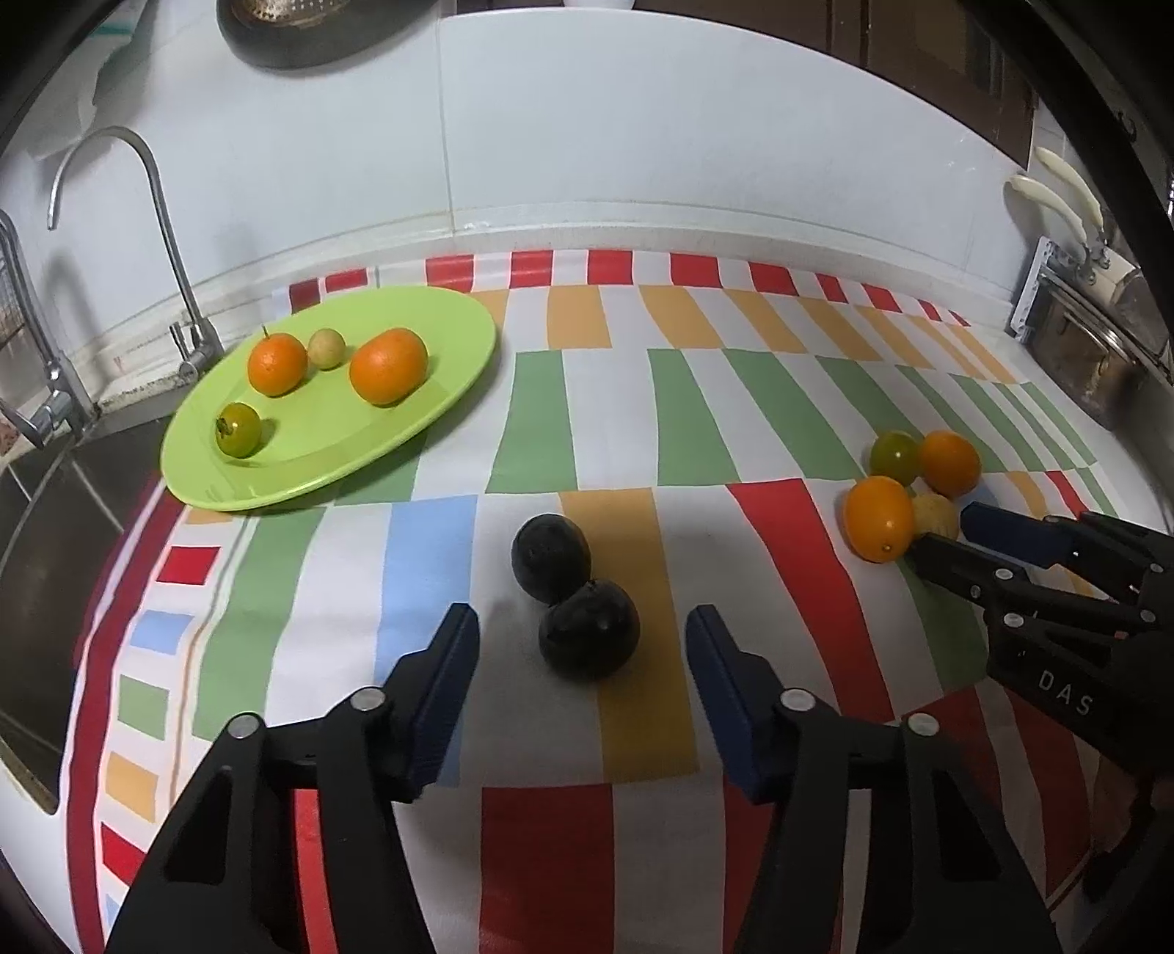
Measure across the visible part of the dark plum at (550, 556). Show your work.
True size: about 2.5 cm
Opposite edges: (516, 579), (583, 535)
Size in the image = sqrt((583 - 516)^2 + (579 - 535)^2) = 80 px
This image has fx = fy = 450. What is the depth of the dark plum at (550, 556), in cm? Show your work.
Depth = focal length * true size / size in the image = 450 * 2.5 / 80 = 14.1 cm
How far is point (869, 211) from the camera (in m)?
0.319
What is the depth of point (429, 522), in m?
0.169
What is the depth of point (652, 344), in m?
0.264
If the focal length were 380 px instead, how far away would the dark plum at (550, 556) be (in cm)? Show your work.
Depth = focal length * true size / size in the image = 380 * 2.5 / 80 = 11.9 cm
